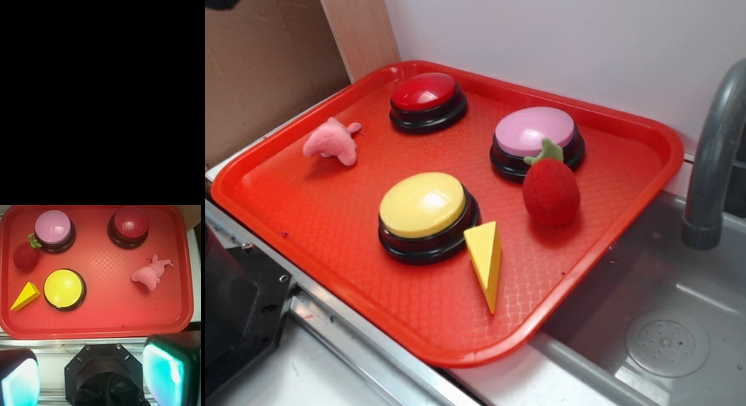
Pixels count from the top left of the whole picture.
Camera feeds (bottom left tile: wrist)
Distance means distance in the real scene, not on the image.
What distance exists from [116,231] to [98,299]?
0.142 m

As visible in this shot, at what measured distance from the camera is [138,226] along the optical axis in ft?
0.893

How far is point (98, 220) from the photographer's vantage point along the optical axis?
300mm

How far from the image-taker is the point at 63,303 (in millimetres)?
258

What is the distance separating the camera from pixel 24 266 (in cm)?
26.4

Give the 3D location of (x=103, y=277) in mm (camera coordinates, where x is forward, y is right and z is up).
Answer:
(294, 6, 60)

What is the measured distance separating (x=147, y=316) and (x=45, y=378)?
250mm

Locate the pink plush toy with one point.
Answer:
(150,273)

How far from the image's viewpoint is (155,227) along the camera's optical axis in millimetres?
310

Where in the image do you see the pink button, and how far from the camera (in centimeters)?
(53, 228), 26.1 centimeters

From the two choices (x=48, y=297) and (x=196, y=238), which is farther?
(x=196, y=238)

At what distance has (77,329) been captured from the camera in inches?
11.12

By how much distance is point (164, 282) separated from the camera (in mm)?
304

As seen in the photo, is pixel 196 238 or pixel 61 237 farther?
pixel 196 238

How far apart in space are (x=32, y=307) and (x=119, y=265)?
20.6 cm

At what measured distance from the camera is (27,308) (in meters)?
0.278

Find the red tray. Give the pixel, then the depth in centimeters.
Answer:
(98,326), 28.9 centimeters

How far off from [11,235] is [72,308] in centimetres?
21.5

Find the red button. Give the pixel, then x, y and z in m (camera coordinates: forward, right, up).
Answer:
(129, 224), at (0.271, 0.058, 0.161)

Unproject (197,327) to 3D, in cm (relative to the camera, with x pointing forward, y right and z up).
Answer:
(30.9, 21.8, -5.0)
